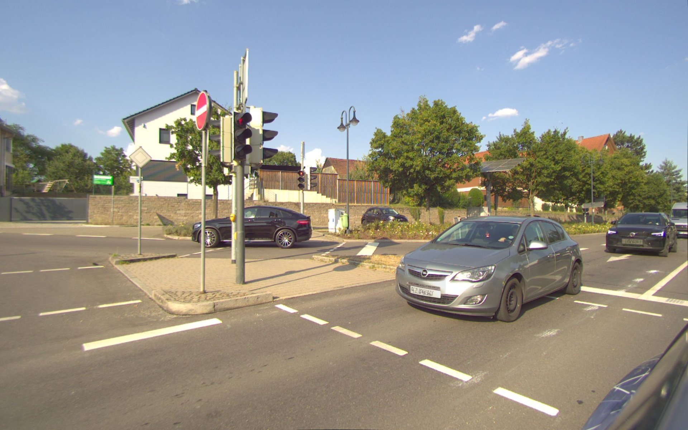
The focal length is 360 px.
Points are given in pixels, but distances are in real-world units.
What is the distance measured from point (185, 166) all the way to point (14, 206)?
15.3m

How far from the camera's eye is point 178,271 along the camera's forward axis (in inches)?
323

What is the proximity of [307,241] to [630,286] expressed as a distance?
11.5 metres

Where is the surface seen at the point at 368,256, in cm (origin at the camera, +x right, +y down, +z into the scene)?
(85, 127, 1040)

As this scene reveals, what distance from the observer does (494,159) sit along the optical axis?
25.5m

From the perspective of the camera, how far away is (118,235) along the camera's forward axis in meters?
17.1

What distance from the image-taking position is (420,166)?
19662 millimetres

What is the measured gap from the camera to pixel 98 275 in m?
7.75

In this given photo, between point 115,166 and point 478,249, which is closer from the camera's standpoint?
point 478,249

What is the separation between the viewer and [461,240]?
229 inches

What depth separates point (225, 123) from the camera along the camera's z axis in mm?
7216

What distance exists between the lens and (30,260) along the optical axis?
9.37 meters

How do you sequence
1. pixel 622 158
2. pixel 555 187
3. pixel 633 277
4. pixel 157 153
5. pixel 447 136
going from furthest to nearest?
1. pixel 622 158
2. pixel 157 153
3. pixel 555 187
4. pixel 447 136
5. pixel 633 277

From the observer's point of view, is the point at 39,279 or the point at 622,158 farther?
the point at 622,158

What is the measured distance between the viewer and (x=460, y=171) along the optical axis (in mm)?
20276

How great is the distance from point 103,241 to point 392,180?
1574 cm

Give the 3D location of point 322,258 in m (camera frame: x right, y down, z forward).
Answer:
(-0.49, 1.33, 10.38)

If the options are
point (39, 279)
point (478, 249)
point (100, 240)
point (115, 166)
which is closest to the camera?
point (478, 249)

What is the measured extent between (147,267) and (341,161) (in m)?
52.9

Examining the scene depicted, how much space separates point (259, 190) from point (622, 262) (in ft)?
92.4

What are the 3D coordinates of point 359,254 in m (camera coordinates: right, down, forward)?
(0.60, 1.26, 10.54)

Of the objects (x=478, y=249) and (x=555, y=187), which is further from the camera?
(x=555, y=187)

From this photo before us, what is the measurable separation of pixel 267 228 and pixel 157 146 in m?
24.1
